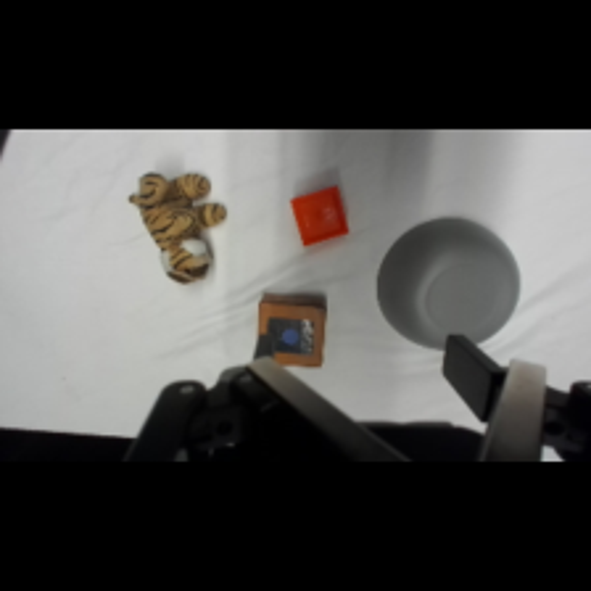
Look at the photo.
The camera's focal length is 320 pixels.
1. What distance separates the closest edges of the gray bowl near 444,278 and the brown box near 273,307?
Roughly 2.7 inches
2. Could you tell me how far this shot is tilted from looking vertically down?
Roughly 15 deg
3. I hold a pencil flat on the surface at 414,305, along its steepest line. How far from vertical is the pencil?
Roughly 64 deg
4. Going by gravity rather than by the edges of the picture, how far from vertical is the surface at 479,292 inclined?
Roughly 87 deg
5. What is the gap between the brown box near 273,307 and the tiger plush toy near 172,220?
Roughly 3.1 inches
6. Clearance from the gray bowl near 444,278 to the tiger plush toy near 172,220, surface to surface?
Roughly 8.3 inches
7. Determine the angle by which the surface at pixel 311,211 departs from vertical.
Roughly 87 deg
